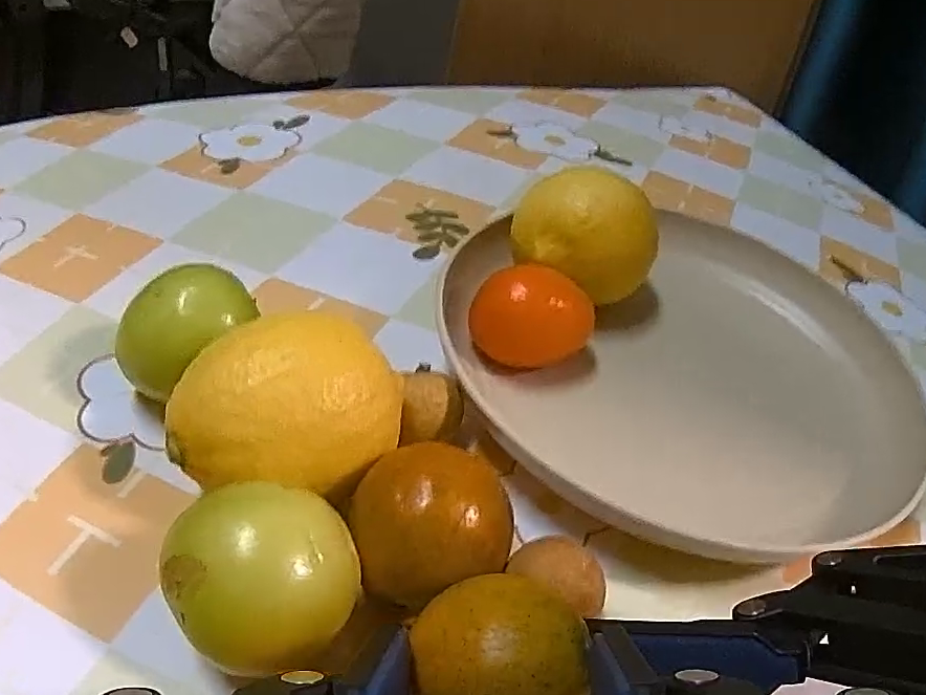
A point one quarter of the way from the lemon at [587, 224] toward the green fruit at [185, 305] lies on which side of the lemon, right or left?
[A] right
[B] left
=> [B]
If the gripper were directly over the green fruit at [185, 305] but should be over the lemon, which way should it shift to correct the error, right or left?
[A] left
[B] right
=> [B]
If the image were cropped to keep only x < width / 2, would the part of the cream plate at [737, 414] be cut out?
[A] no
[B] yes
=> [B]
